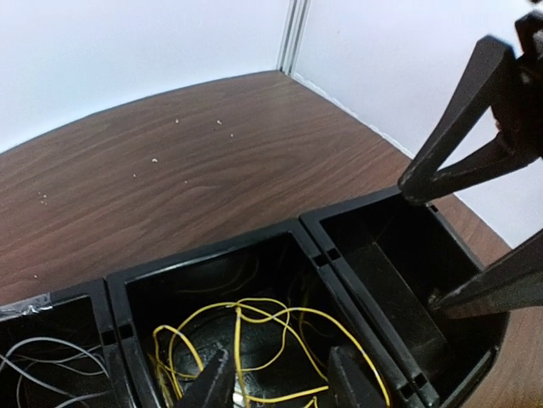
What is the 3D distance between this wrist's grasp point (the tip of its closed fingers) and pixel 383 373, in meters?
0.069

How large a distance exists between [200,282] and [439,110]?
432mm

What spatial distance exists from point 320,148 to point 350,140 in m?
0.063

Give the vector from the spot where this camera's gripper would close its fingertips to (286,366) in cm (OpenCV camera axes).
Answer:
(0.5, 5.9, 9.4)

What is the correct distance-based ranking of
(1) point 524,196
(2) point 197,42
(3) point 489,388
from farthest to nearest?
(2) point 197,42 → (1) point 524,196 → (3) point 489,388

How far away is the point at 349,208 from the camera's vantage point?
197 millimetres

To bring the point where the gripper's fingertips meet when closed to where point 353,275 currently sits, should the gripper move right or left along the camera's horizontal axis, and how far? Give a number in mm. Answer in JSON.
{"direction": "right", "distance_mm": 42}

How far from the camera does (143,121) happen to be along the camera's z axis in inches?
13.95

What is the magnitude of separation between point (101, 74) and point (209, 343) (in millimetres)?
409

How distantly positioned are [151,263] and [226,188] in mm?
166

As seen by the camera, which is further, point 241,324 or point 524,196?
point 524,196

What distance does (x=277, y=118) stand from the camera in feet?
1.340

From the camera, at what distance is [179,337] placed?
18.5cm

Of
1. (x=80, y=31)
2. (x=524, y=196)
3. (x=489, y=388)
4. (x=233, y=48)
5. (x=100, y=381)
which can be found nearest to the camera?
(x=100, y=381)

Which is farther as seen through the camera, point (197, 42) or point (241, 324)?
point (197, 42)

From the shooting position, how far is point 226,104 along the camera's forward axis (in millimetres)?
412

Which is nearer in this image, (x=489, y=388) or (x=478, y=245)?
(x=489, y=388)

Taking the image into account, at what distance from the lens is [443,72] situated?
357 mm

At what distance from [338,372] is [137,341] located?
0.303ft

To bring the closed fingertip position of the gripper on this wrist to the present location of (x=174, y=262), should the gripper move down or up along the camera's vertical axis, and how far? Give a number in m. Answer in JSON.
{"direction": "up", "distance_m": 0.026}

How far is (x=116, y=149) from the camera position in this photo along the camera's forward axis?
30.8 cm

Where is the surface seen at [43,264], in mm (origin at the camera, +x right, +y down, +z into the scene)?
(-213, 47, 196)

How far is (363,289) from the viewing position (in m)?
0.154

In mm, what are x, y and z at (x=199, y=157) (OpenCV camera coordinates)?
(-92, -64, 321)

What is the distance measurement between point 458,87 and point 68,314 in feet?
0.716

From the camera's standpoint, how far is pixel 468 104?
3.43 inches

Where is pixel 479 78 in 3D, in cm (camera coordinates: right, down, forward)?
(7.7, -5.1, 8.2)
